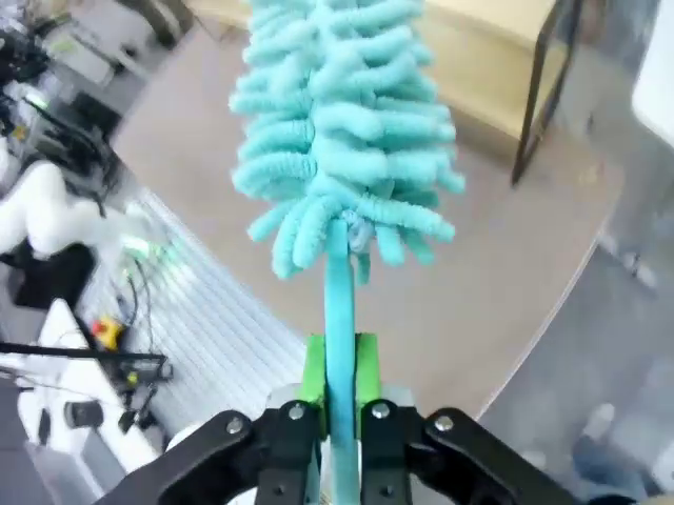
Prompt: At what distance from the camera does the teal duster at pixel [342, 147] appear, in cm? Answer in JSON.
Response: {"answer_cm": 11}

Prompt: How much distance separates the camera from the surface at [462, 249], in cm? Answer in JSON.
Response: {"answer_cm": 62}

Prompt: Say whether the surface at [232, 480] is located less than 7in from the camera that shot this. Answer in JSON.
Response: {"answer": true}

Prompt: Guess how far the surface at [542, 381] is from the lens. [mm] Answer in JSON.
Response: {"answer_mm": 1246}

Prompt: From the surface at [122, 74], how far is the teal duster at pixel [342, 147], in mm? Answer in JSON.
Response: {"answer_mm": 3381}

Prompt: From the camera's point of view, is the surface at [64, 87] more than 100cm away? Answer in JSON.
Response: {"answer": true}

